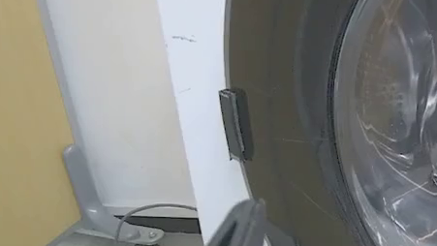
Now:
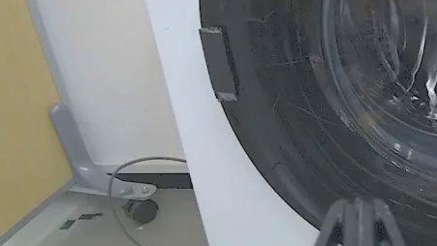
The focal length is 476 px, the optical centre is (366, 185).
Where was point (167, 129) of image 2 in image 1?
[180, 177]
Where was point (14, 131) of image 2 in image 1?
[24, 173]
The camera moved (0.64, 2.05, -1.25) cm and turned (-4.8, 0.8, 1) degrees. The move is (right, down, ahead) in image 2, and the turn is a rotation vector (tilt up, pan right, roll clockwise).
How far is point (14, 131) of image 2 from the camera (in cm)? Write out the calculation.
Same point in image 1: (24, 173)
Lens distortion: too large to triangulate
Depth ≈ 92.1 cm
